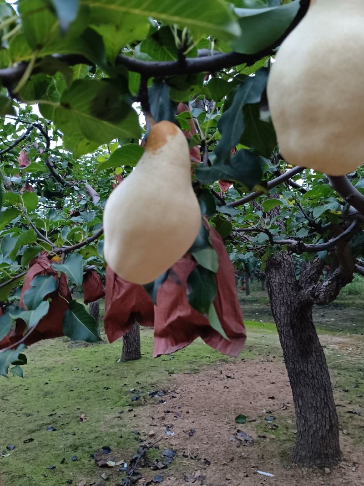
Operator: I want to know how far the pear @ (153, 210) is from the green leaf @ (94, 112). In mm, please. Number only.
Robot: 109
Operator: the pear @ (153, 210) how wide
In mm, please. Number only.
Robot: 71
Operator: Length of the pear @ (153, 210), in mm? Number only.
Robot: 123
